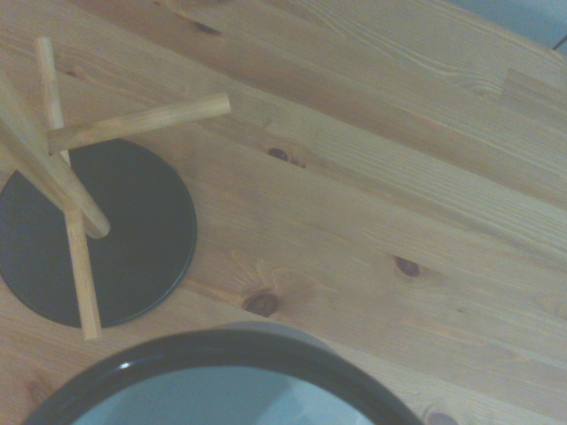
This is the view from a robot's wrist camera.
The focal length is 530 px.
> the depth at the spot at (65,367) in inches? Number only.
16.7
> What depth would a depth sensor at the camera report for the spot at (33,254) in inches? Number only.
16.7
> Judge whether the spot at (442,211) lies more than 50 inches away from the camera. (yes/no)
No
> depth from camera for the spot at (469,118)
[inches] Number only.
21.3
> What's the camera's distance to the spot at (371,74) in inches? Number only.
20.8
> How far is the spot at (406,372) from where the picture was taken in inches? Number only.
18.9
